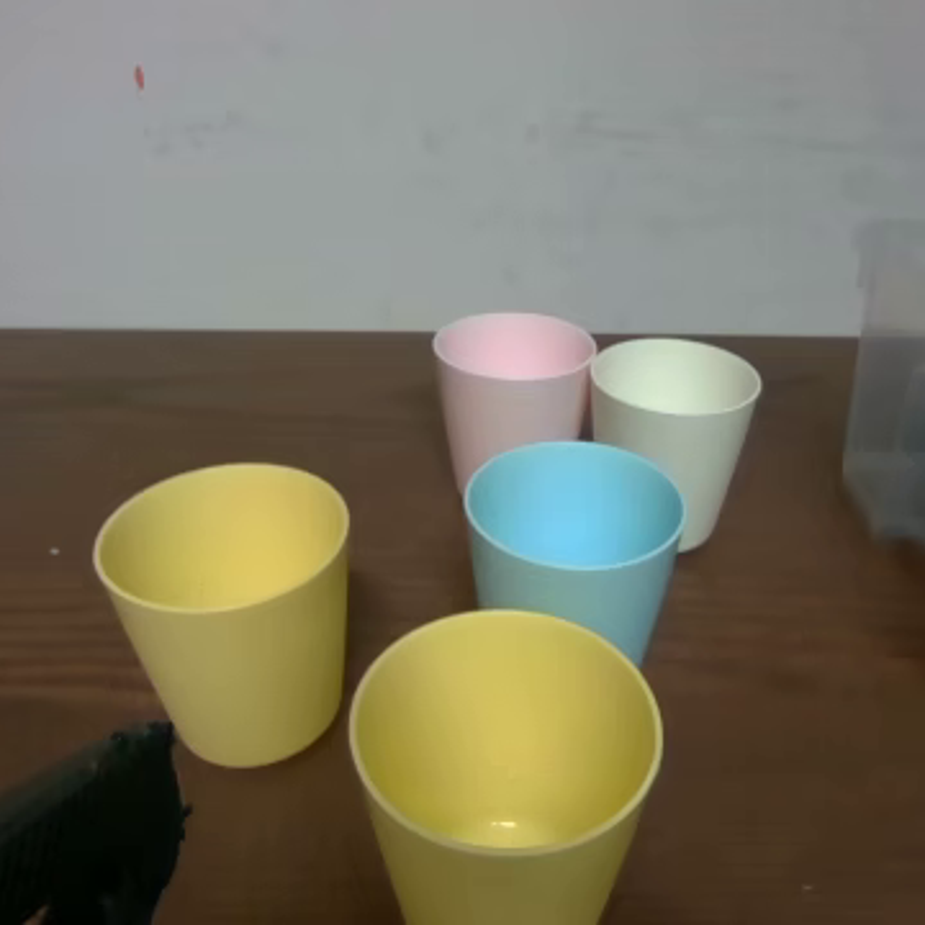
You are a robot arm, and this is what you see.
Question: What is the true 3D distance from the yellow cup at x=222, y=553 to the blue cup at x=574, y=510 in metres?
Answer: 0.128 m.

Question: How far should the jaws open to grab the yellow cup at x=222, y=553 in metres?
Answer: 0.064 m.

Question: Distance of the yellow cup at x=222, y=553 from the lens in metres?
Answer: 0.293 m.

